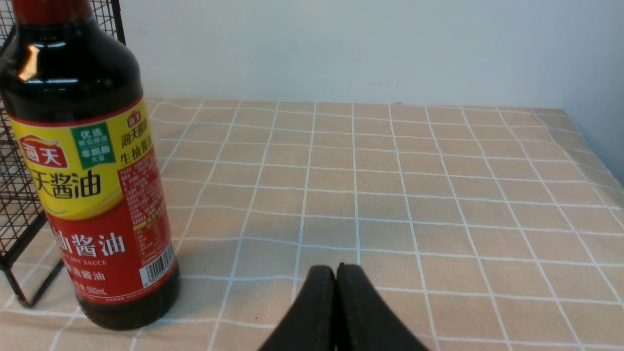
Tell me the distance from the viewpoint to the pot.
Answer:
not in view
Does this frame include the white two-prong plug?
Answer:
no
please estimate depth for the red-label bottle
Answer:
23.9 cm
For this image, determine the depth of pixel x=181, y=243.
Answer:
36.4 cm
